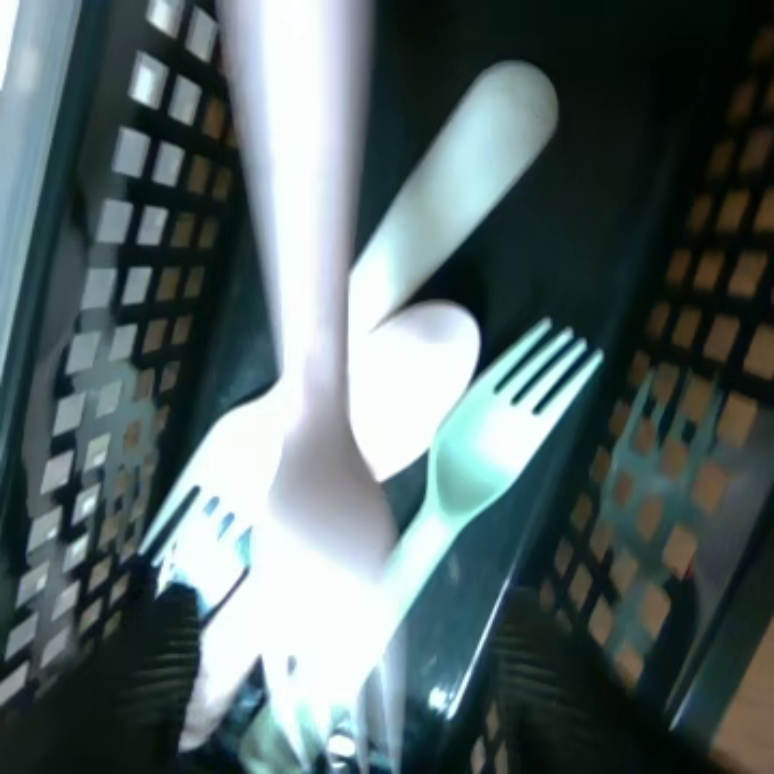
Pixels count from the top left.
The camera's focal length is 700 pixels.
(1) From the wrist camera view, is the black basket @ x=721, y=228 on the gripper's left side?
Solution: No.
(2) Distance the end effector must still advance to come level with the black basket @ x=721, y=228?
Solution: 7.0 centimeters.
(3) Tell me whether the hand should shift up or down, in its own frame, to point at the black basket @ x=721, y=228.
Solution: Up.
